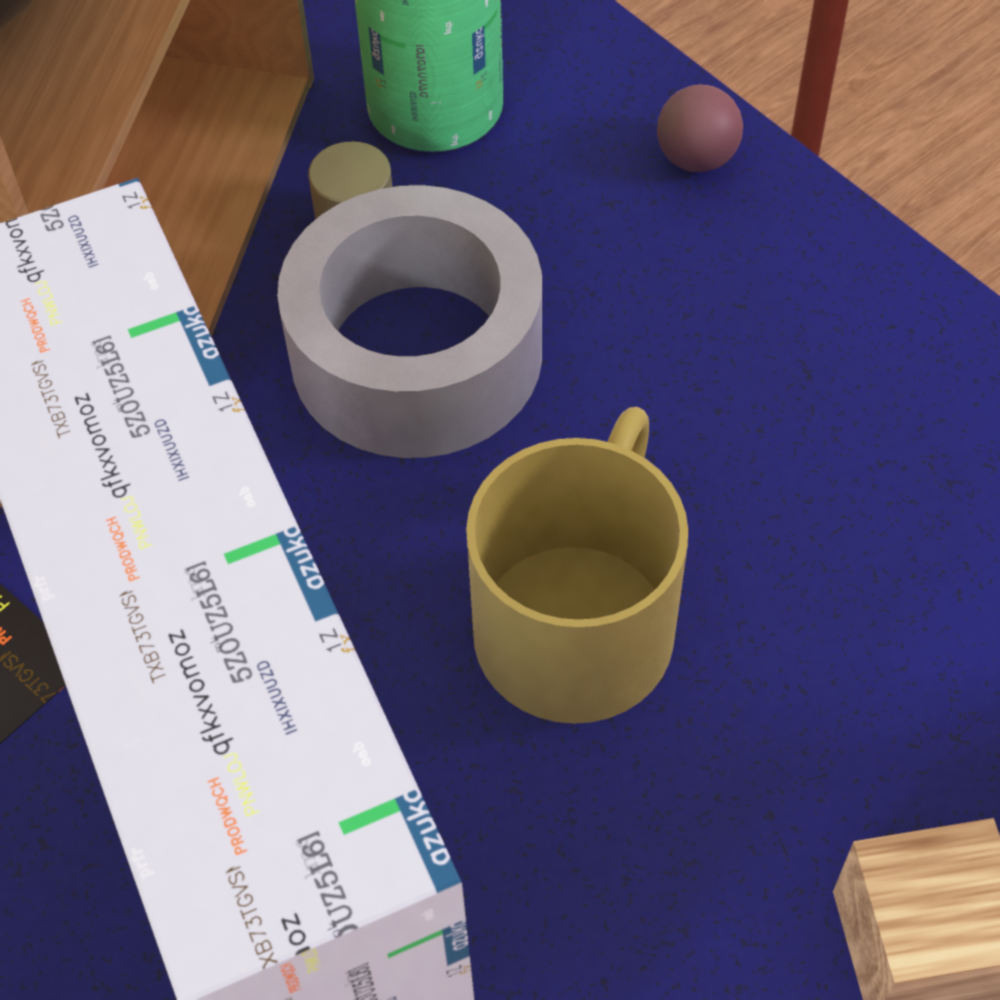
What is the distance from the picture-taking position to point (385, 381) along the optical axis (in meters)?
0.703

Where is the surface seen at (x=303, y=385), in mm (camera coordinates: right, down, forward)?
(-83, -49, 738)

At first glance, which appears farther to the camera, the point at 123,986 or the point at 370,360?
the point at 370,360

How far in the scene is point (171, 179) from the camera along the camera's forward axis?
32.27 inches

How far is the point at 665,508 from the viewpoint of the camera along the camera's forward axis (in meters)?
0.646

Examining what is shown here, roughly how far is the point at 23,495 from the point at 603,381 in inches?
15.79

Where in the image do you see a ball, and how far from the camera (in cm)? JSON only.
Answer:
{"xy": [699, 128], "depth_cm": 79.3}

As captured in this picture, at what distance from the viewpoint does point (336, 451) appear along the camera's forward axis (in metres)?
0.743

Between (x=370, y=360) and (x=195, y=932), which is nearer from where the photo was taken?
(x=195, y=932)

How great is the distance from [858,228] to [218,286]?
0.965 ft

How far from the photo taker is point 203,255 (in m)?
0.794

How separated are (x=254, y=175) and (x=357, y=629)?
0.807 feet

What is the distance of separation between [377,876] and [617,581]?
368 millimetres

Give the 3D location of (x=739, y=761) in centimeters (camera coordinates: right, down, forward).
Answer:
(9.1, 9.9, 66.3)

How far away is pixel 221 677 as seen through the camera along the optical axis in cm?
36.7

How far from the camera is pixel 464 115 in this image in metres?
0.814

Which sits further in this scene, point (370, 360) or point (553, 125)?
point (553, 125)

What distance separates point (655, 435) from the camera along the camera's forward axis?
29.30 inches
